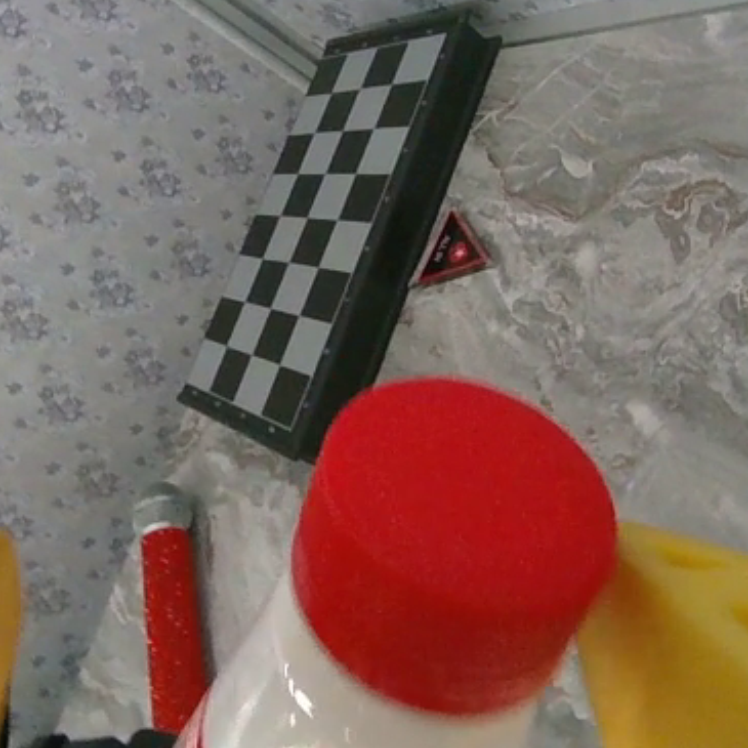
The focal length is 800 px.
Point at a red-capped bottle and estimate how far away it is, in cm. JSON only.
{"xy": [453, 548], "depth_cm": 7.4}
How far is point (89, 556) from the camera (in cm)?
76.6
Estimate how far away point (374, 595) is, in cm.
7.5
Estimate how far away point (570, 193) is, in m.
0.509
